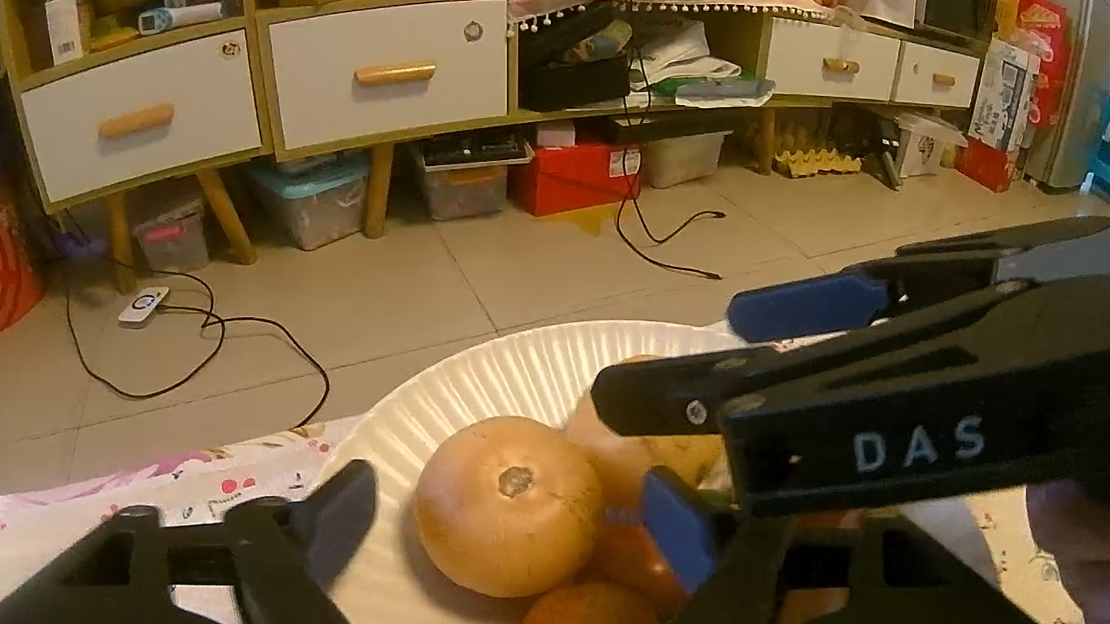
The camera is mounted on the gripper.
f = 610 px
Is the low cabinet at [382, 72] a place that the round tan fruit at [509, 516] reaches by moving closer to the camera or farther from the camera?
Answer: farther
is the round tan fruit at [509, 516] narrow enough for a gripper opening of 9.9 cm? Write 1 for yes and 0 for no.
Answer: 1
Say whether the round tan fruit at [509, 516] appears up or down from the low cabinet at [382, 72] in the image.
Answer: down
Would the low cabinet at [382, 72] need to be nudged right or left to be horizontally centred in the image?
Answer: right
